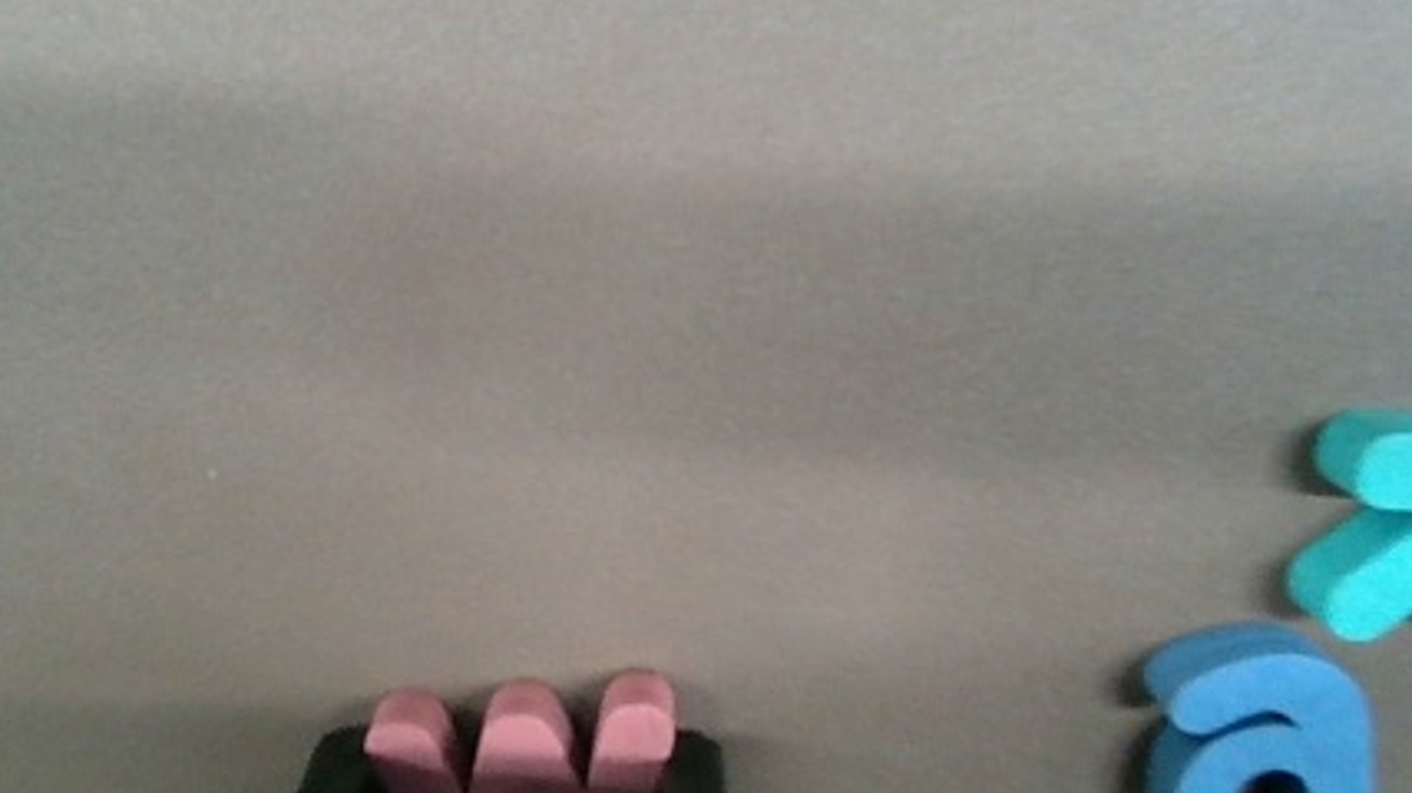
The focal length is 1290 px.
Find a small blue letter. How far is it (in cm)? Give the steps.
Position in the image: (1261, 761)
Edges: (1148, 764), (1369, 758)
Size in pixels = √((1369 - 1148)² + (764 - 758)²) = 221 px
Physical size ≈ 2.5 cm
Distance = focal length × physical size / size in pixels = 1290 × 2.5 / 221 = 14.6 cm
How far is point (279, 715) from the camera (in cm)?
15.5
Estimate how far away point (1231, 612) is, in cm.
15.2
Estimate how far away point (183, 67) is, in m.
0.133
